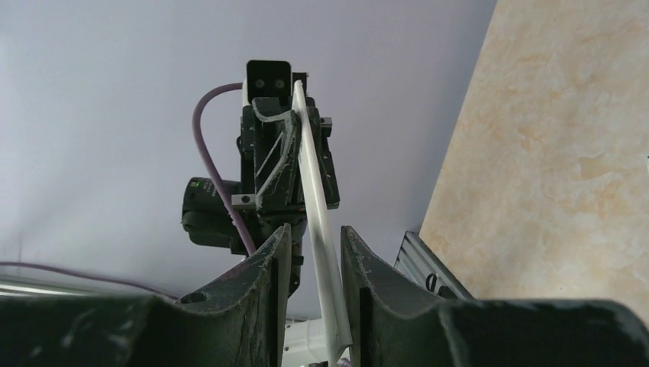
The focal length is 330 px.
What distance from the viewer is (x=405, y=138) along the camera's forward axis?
29.01 inches

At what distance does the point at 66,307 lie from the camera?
0.033m

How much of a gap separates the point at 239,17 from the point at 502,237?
0.604 m

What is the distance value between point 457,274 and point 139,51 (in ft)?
2.364

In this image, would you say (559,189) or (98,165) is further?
(98,165)

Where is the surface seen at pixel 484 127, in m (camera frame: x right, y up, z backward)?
(0.285, 0.105, -0.589)

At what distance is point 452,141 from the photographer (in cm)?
68.2

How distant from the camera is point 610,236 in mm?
342

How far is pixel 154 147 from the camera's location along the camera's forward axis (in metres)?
0.682

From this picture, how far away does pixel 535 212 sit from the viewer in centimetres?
44.1

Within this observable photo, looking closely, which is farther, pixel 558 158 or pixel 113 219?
pixel 113 219

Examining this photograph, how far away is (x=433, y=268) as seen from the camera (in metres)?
0.652

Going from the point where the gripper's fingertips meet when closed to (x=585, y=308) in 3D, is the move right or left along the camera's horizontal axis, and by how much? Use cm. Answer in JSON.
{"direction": "right", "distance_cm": 3.1}

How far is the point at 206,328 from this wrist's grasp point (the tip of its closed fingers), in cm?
10.4

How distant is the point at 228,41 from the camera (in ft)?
2.104

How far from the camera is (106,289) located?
76.2cm

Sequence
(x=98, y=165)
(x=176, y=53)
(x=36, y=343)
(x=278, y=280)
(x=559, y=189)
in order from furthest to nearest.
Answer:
(x=98, y=165) > (x=176, y=53) > (x=559, y=189) > (x=278, y=280) > (x=36, y=343)

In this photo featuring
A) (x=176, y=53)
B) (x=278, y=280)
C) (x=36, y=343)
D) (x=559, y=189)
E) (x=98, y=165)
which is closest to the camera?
(x=36, y=343)

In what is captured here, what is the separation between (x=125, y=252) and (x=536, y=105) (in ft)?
2.776

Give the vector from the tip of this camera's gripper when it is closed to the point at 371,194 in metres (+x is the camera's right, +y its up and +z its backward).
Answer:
(0.112, 0.000, -0.618)

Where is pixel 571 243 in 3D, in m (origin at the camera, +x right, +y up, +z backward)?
(0.289, -0.068, -0.383)

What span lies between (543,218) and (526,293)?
3.97 inches

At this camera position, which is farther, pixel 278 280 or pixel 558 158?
pixel 558 158

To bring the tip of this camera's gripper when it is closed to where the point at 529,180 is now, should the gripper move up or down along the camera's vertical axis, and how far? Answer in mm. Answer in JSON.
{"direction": "up", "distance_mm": 27}

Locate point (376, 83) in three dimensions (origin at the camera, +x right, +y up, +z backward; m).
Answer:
(0.110, 0.215, -0.696)

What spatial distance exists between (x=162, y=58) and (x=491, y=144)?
62.7 cm

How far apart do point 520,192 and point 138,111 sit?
700mm
